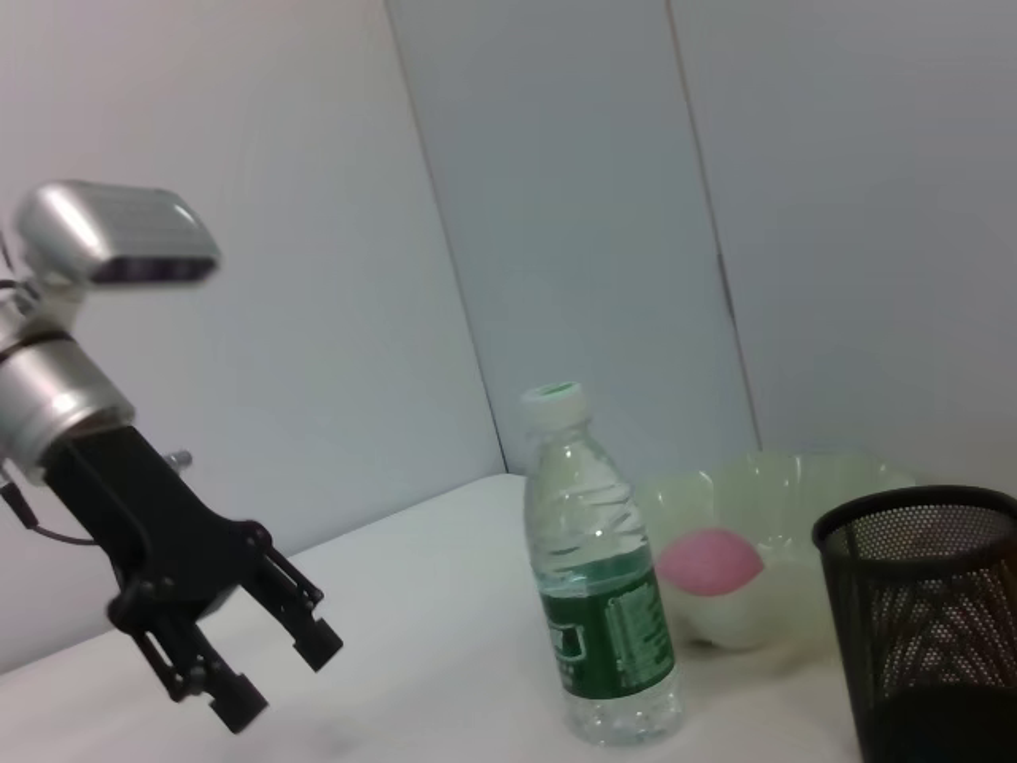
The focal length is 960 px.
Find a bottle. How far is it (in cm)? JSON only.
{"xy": [604, 590], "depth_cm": 45.6}
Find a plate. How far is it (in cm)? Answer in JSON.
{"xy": [795, 495], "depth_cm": 65.9}
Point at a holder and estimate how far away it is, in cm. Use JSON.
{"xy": [930, 622], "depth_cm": 36.9}
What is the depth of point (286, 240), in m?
0.922
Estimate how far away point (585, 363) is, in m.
0.870
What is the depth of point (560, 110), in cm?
79.0
